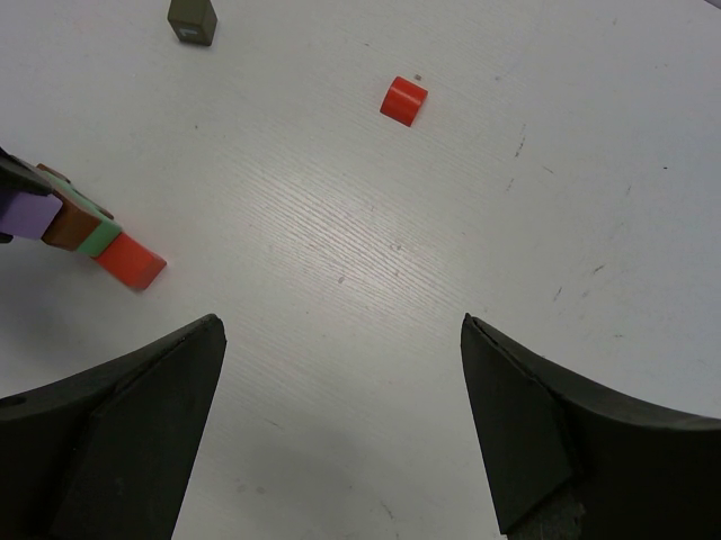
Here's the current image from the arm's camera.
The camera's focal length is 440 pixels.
- Which way should the end effector shift to line up with the green block at pixel <108, 230>, left or right?
- left
- Which way should the end effector shift to line up with the lilac block at pixel <28, 214>, left or right?
- left
- Which way should the end effector shift to line up with the red block at pixel <126, 259>, left or right?
- left
- distance from camera to the lilac block at pixel <28, 214>?
- approximately 10.3 inches
